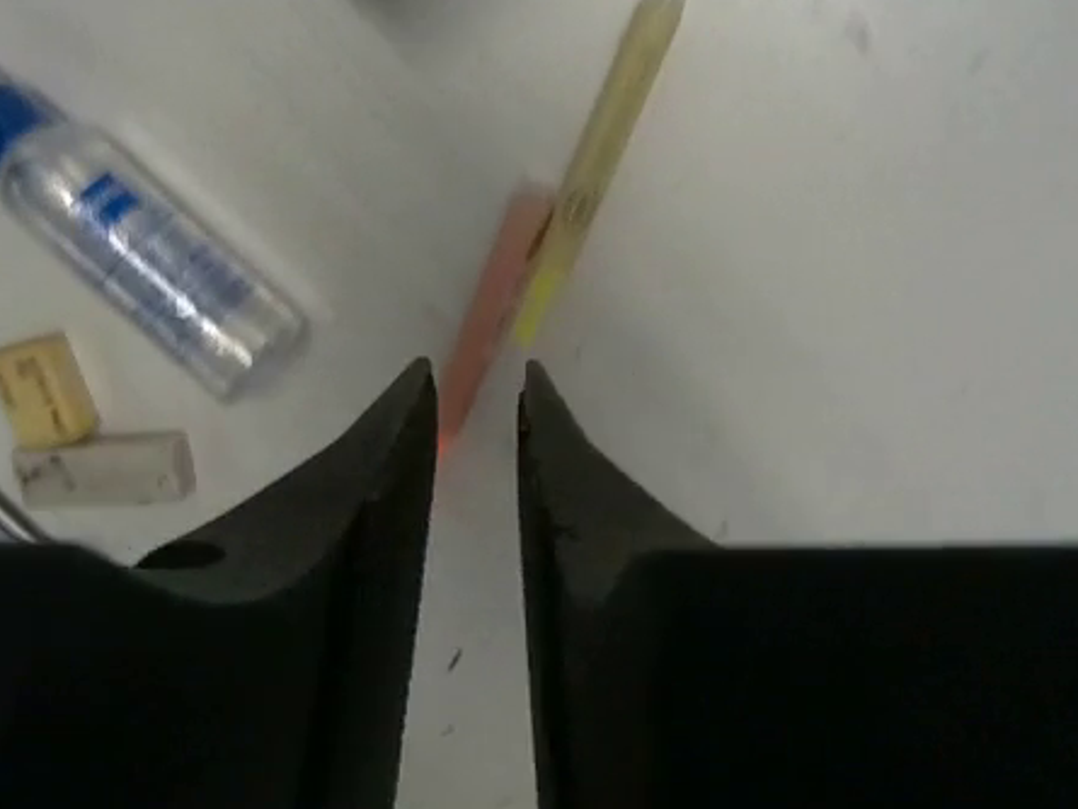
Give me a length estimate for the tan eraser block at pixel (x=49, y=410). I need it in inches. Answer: 1.4 inches.
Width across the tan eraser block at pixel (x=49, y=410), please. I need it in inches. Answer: 1.0 inches.
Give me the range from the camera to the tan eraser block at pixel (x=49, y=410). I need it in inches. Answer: 11.4 inches.
